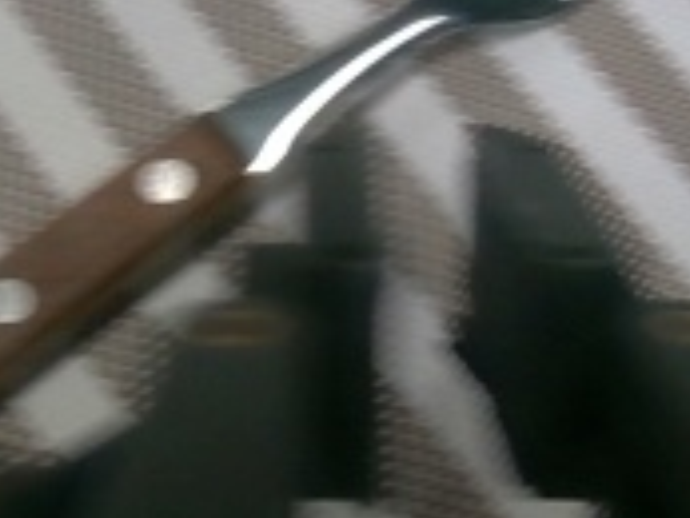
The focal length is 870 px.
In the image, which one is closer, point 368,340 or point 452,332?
point 368,340

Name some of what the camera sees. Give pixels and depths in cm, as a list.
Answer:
- fork (177, 181): 11.5 cm

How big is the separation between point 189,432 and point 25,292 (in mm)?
54

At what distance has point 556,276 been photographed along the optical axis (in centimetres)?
8.0

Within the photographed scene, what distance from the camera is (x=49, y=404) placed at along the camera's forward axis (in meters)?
0.122

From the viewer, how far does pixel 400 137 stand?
0.438ft

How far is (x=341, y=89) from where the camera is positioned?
130mm

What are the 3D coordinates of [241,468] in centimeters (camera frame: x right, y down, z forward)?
(-0.7, 1.5, 6.2)

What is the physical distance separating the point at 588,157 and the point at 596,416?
0.197 ft

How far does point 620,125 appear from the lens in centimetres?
13.5

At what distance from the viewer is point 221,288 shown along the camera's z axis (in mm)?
126

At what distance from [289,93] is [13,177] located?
0.141 feet

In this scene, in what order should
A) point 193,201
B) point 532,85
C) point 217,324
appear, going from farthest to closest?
point 532,85 > point 193,201 > point 217,324

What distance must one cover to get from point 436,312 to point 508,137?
0.033 m

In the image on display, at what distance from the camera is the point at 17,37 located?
135mm

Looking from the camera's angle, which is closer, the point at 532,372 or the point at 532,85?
the point at 532,372

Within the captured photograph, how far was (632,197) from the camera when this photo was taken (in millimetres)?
133

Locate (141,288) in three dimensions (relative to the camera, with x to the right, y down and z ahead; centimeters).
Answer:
(-2.9, 0.4, 12.6)
